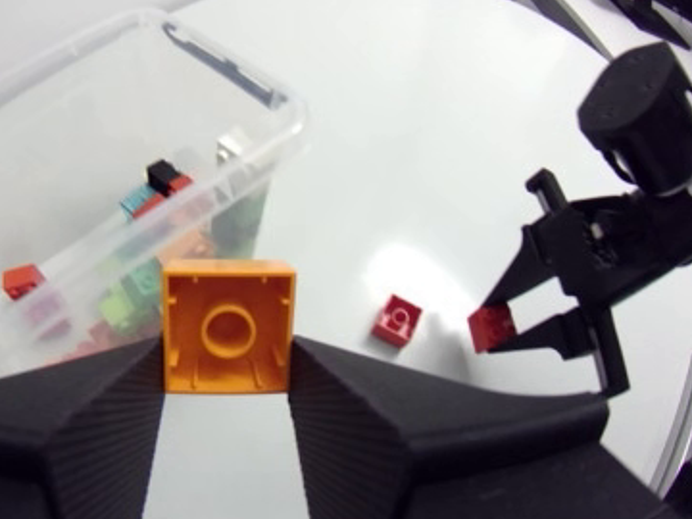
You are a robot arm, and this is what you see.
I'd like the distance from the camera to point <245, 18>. about 22.2 inches
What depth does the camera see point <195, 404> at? about 11.9 inches
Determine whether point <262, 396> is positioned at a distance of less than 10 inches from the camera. no
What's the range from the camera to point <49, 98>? about 9.6 inches
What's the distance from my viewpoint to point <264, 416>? about 12.2 inches
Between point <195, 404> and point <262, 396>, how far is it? about 2.0 inches
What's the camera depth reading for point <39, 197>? about 11.2 inches
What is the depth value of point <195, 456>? about 11.2 inches
